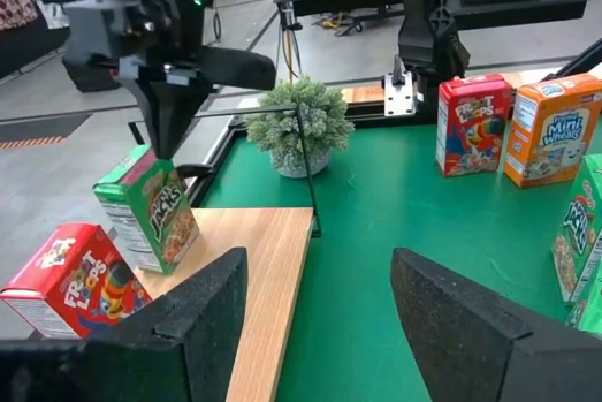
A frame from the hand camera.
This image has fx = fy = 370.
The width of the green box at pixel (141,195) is 8.2 centimeters.
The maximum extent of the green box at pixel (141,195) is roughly 12.7 centimeters.
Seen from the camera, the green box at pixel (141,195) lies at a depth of 35.7 centimeters.
